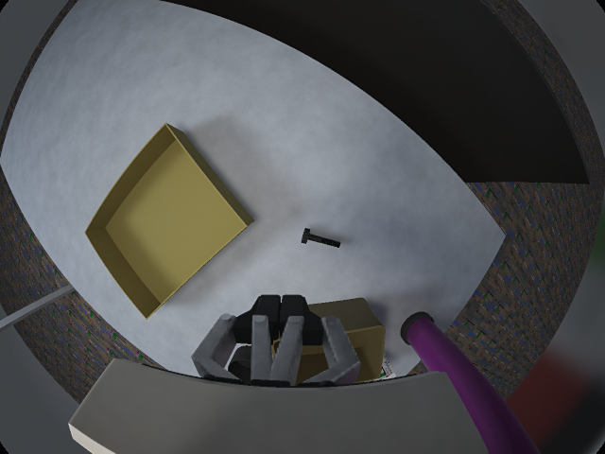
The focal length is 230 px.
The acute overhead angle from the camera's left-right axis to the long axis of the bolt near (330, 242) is 16 degrees.
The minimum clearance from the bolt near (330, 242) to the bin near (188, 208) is 10 cm.
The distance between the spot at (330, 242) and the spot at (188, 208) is 29 cm.
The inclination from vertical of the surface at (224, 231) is 90 degrees.
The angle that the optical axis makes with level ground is 81 degrees.
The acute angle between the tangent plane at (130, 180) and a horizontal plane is 90 degrees.
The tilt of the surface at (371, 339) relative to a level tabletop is 90 degrees.
